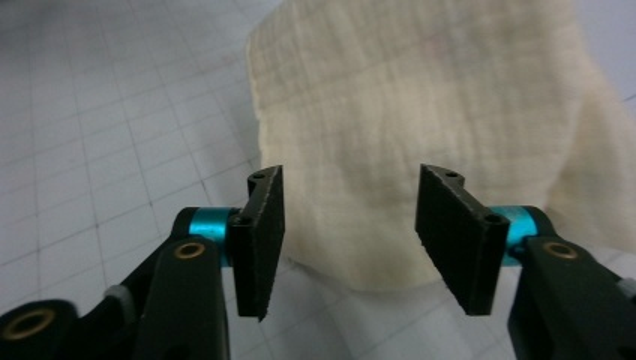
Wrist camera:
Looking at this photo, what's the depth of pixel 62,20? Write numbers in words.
Nine inches
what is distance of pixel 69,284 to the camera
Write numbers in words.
Five inches
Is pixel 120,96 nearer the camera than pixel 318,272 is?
No
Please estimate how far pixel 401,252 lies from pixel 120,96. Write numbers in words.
Seven inches
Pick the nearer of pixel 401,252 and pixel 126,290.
Pixel 126,290
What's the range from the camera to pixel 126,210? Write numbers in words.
Six inches
